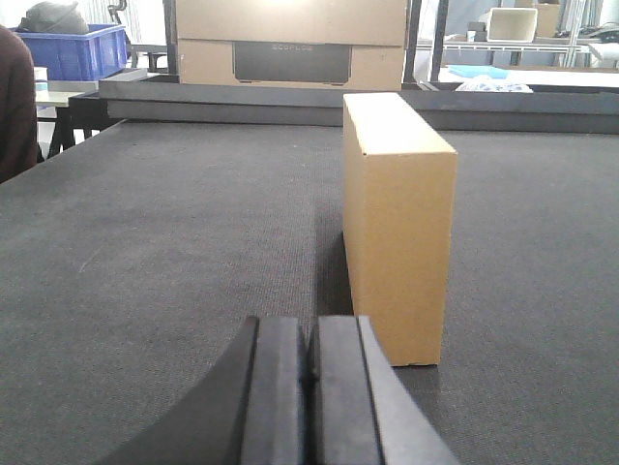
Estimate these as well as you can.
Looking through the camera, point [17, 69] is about 39.2 inches away.
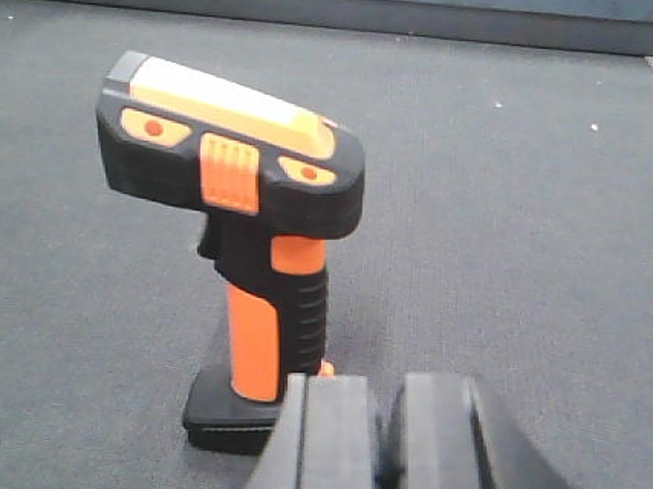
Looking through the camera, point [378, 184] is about 23.7 inches away.
